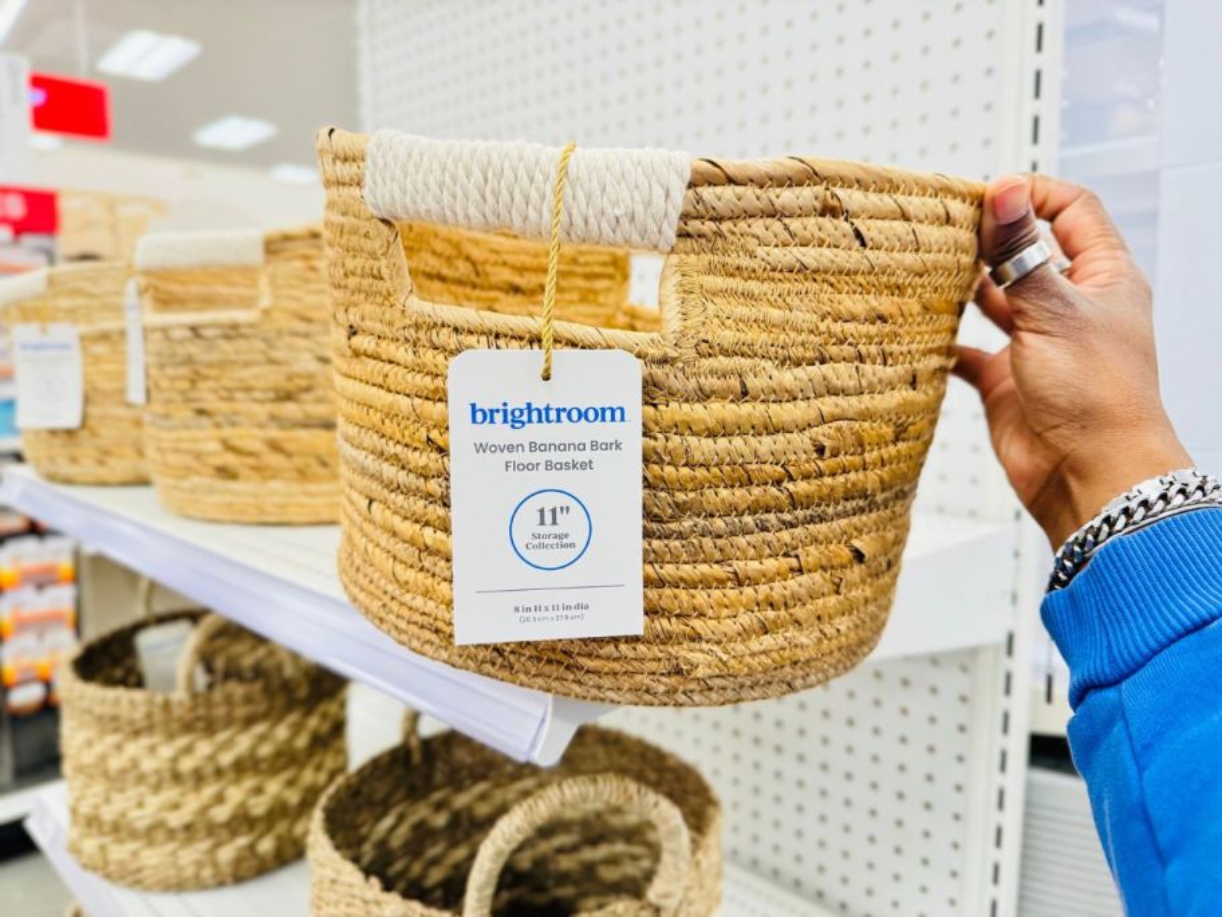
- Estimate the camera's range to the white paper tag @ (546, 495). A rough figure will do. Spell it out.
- nineteen inches
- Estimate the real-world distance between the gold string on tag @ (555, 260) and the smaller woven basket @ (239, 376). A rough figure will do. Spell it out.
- seventeen inches
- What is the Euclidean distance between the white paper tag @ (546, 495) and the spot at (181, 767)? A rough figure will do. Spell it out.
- twenty-three inches
